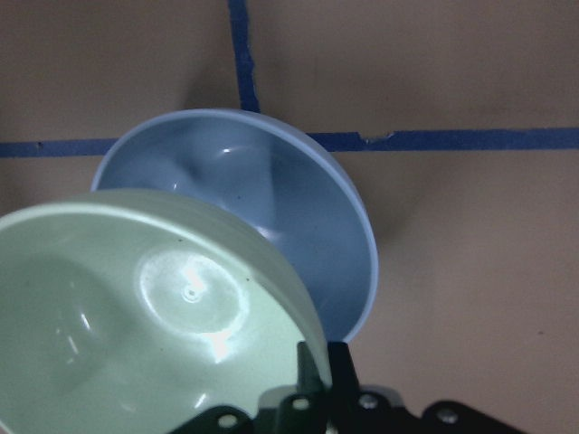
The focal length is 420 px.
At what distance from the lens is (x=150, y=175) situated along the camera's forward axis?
0.213 m

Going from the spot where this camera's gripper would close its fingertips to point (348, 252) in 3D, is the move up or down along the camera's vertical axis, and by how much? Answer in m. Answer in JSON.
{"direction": "up", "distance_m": 0.039}

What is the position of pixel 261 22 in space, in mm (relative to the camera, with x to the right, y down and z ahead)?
(-14, -90, 194)

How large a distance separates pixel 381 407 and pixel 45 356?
13.8 cm

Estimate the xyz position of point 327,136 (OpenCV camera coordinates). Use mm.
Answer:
(18, -40, 210)

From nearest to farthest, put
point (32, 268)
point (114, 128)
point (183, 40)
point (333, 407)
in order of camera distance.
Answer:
point (333, 407) < point (32, 268) < point (183, 40) < point (114, 128)

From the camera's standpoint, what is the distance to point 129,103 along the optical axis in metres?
0.228

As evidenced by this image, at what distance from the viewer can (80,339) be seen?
0.180 metres

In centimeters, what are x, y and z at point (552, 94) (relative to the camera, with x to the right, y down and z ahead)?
(11.1, -5.2, 17.8)

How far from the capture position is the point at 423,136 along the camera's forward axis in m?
0.199

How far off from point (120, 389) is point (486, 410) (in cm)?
21.5

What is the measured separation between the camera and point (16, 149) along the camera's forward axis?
0.261 m

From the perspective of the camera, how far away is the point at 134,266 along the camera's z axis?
0.180 meters

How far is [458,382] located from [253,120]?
0.198 m

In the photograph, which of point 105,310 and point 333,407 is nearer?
point 333,407

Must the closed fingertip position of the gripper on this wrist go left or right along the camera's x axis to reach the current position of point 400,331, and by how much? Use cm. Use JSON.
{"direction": "right", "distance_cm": 5.3}

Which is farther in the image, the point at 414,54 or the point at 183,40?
the point at 183,40

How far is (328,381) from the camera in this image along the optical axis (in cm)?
12.4

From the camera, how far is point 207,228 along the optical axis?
12.7cm

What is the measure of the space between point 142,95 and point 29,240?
107 mm

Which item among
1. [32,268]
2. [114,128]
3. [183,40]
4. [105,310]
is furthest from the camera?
[114,128]

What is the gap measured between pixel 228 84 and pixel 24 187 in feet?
0.531

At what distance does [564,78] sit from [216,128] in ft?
0.512

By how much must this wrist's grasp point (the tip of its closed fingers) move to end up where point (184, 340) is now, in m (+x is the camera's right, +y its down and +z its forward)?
(-0.061, -0.001, 0.033)

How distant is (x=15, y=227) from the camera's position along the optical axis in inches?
5.38

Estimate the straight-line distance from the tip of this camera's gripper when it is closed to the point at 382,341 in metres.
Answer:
0.108

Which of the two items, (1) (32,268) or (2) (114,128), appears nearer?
(1) (32,268)
